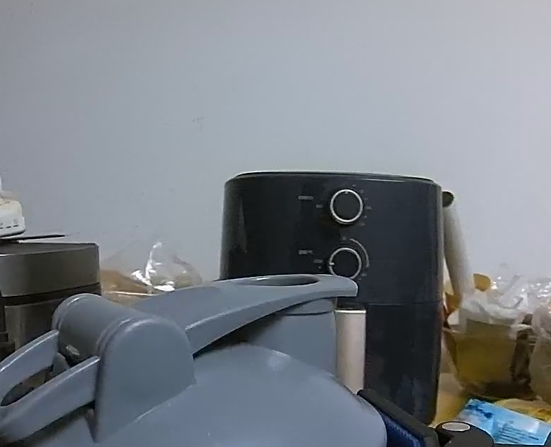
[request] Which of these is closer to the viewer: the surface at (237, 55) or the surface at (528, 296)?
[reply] the surface at (528, 296)
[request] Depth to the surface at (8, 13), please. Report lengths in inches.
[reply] 38.2 inches
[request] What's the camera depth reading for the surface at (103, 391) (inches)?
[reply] 3.3 inches
